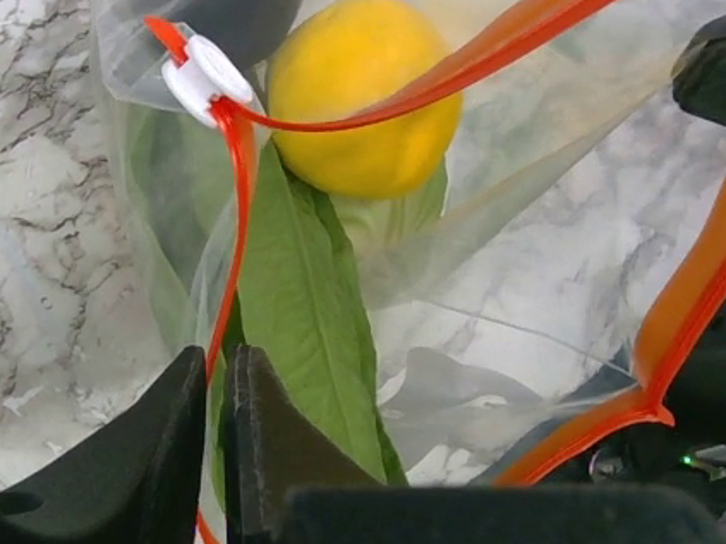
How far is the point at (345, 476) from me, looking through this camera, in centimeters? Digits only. 8.3
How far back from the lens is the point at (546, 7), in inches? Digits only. 5.4
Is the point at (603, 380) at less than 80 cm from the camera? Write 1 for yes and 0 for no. 1
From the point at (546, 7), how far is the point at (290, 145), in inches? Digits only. 4.9
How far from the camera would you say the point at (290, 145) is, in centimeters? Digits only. 25.0
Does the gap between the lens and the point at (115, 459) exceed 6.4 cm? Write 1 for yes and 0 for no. 1
